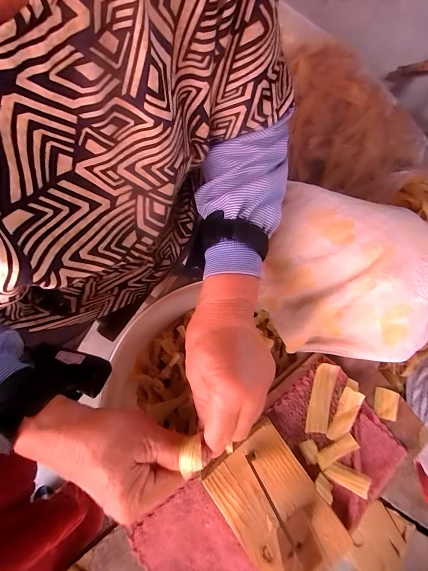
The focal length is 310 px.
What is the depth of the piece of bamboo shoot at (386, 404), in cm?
36.4
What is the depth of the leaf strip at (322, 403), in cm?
35.3
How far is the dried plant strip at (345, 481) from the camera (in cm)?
33.3
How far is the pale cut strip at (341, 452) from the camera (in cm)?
33.9
